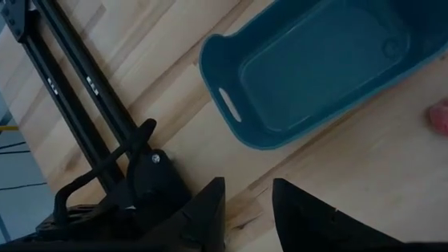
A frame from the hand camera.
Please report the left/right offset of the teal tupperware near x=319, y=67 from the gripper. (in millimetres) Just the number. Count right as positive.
71
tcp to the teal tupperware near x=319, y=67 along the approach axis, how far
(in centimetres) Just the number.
14
